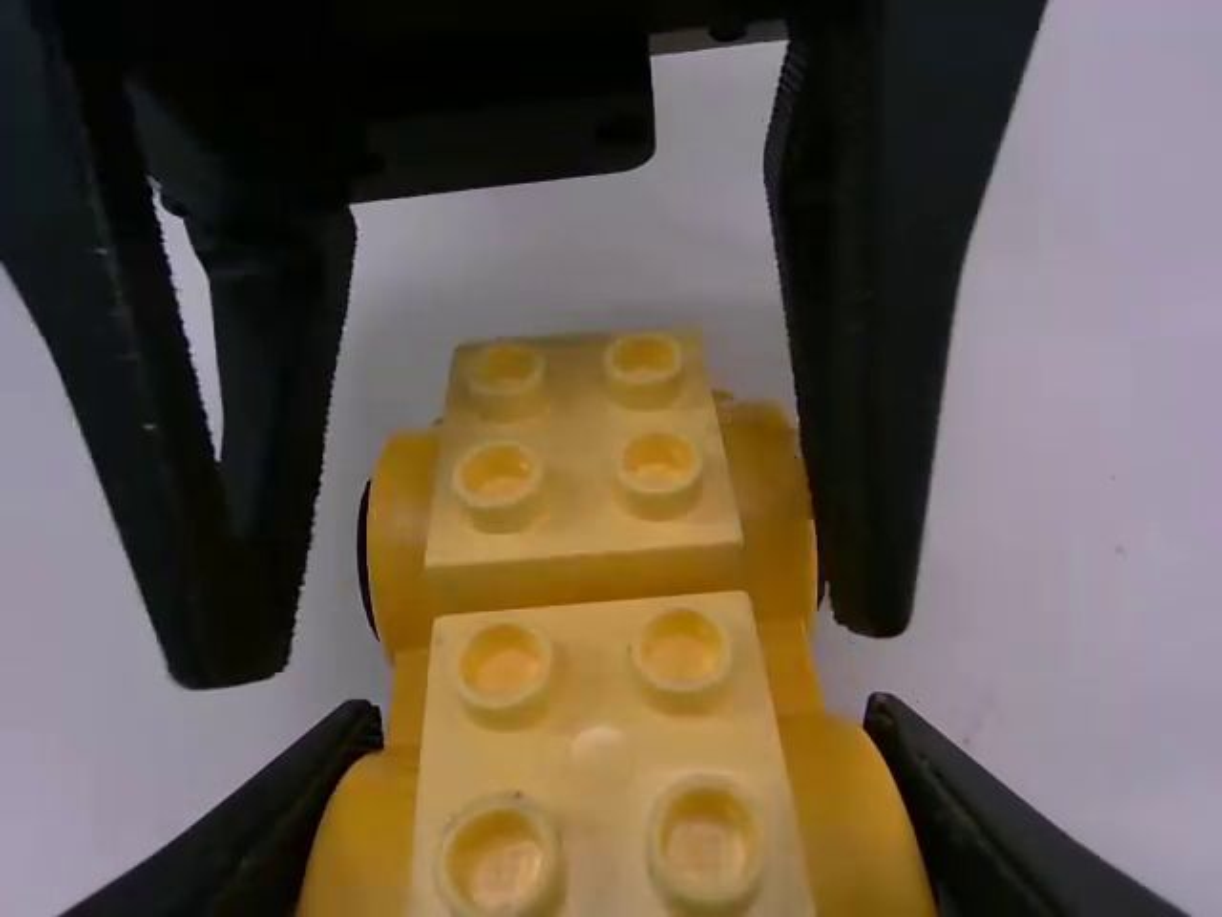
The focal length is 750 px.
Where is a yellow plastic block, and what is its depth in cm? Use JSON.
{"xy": [604, 778], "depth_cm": 6.2}
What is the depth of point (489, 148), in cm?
11.4
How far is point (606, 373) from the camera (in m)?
0.087
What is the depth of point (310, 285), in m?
0.103
